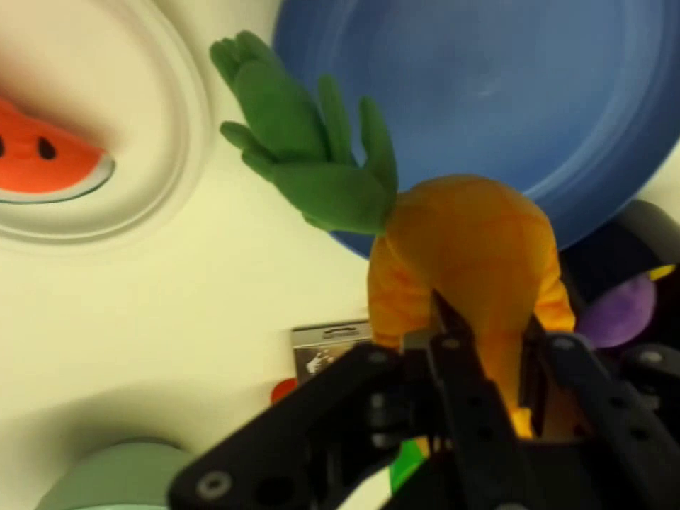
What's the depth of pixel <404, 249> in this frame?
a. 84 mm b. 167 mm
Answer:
b
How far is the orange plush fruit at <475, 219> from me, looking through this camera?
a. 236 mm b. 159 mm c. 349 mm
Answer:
b
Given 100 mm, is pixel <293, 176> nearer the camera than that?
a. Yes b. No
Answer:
b
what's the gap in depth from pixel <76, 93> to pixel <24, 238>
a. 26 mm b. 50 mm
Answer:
b
